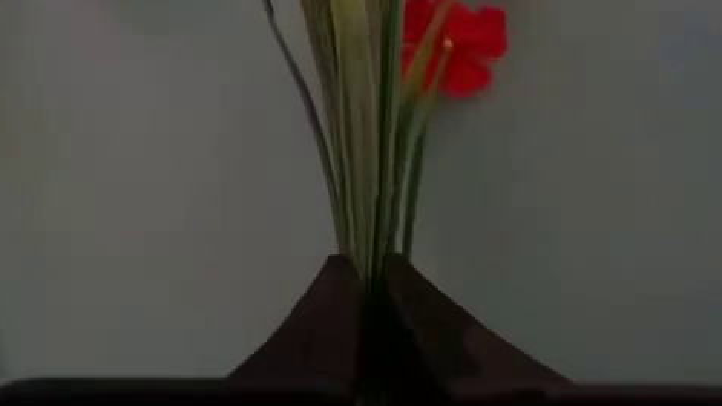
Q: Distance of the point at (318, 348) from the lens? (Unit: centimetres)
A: 6.5 centimetres
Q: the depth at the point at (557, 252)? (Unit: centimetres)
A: 14.2 centimetres
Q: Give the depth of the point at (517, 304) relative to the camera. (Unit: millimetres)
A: 140 millimetres
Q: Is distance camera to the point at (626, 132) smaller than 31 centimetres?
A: yes
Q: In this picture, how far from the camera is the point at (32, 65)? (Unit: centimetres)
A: 29.7 centimetres
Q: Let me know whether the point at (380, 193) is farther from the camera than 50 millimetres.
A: yes
